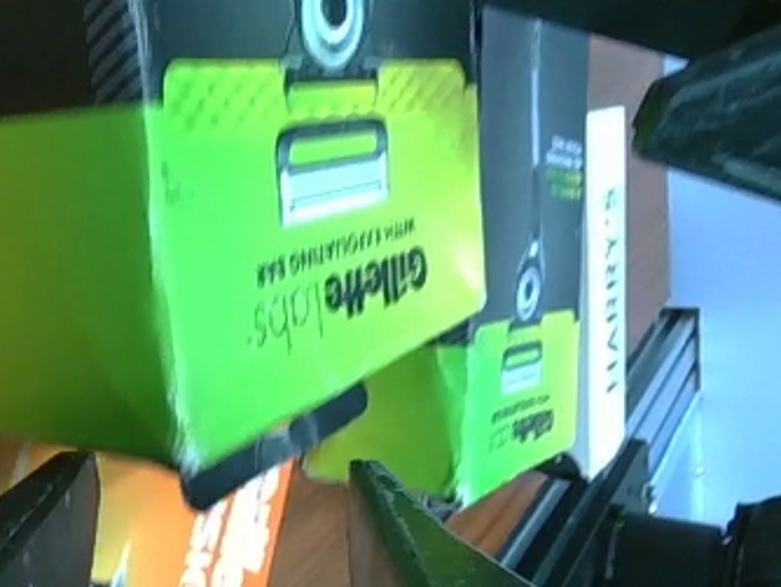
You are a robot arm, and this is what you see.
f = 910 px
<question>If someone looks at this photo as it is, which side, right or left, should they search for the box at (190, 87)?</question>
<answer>left</answer>
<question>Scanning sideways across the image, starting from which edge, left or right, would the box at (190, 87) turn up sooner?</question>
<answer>left</answer>
